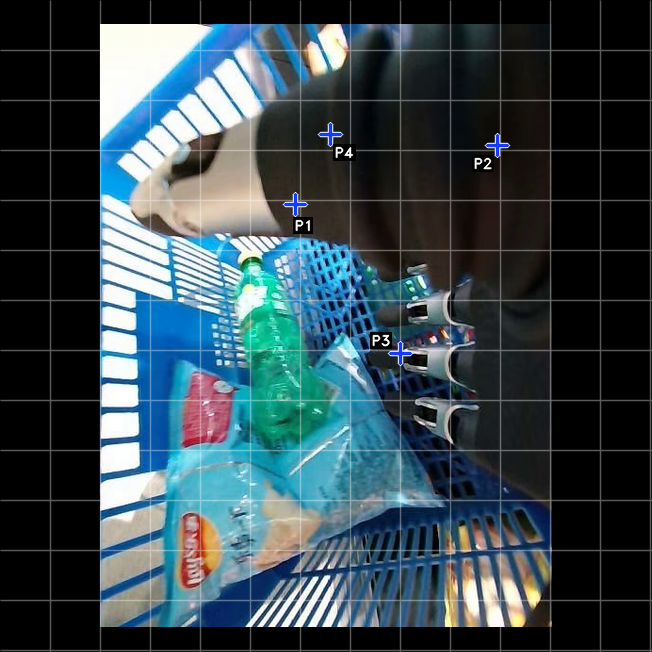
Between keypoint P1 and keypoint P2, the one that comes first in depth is keypoint P2.
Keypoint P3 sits 18.9 cm from the camera.
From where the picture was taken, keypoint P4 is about 6.3 cm away.
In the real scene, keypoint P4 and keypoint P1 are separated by 1.9 cm, point to point.
